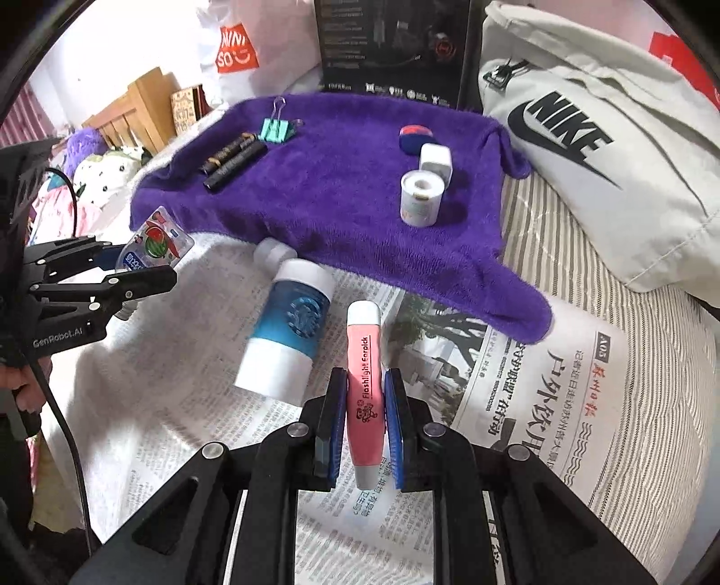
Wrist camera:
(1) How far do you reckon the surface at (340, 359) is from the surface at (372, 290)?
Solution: About 0.049m.
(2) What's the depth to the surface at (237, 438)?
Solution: About 0.132m.
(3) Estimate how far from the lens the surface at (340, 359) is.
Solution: About 0.157m.
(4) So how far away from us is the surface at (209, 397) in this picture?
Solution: About 0.145m.
